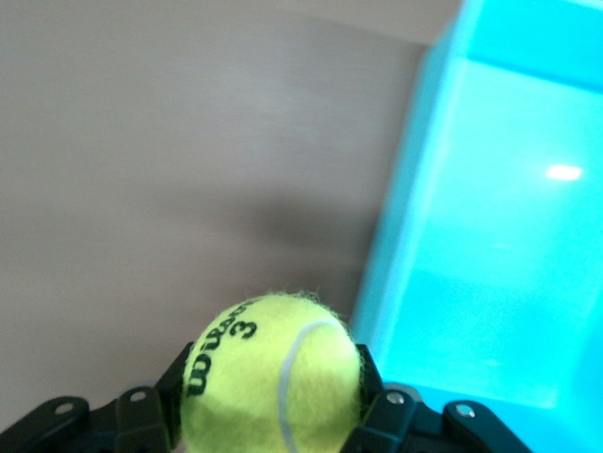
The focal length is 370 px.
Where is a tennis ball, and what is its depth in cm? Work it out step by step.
Position in the image: (273, 368)
Edge pixels: (184, 373), (359, 373)
Size in pixels = 359 − 184 = 175 px
Actual size ≈ 6.4 cm
Depth = focal length × actual size ÷ size in pixels = 370 × 6.4 ÷ 175 = 13.5 cm
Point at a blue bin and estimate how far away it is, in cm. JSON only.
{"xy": [480, 306], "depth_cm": 34.2}
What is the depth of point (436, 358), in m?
0.350
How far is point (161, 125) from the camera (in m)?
0.307
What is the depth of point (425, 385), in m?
0.355
